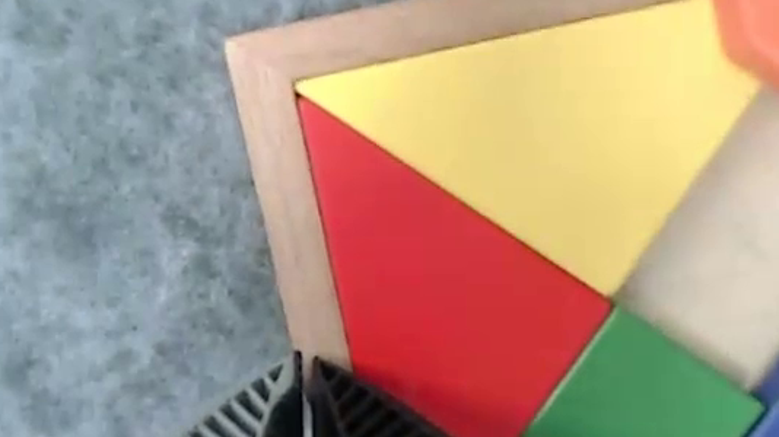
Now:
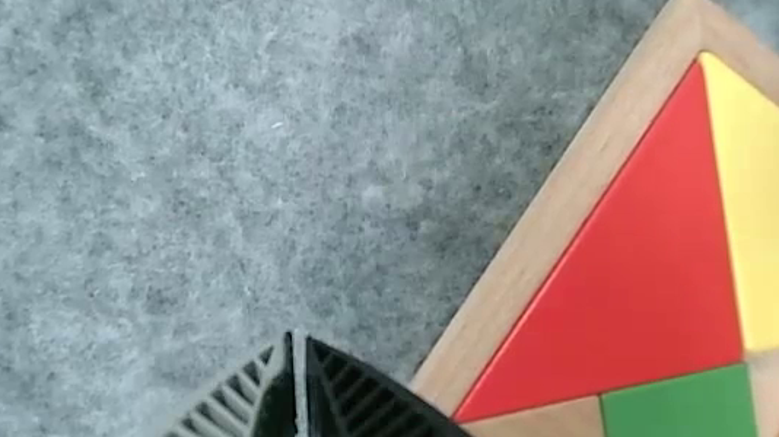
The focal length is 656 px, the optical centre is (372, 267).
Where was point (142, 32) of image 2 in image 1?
out of view
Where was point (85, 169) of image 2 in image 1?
out of view
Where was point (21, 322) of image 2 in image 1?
out of view
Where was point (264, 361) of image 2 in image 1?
on the gripper
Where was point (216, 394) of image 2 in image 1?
on the gripper
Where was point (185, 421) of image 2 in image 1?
on the gripper
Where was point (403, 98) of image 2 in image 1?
out of view
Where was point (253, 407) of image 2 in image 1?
on the gripper
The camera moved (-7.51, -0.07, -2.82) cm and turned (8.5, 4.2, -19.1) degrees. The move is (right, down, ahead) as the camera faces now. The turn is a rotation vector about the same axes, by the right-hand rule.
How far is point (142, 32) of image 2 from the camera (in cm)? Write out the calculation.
Same point in image 1: out of view, so can't triangulate
Estimated depth ≈ 14.3 cm
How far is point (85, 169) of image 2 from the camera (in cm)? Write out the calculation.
Same point in image 1: out of view, so can't triangulate
Estimated depth ≈ 14.4 cm
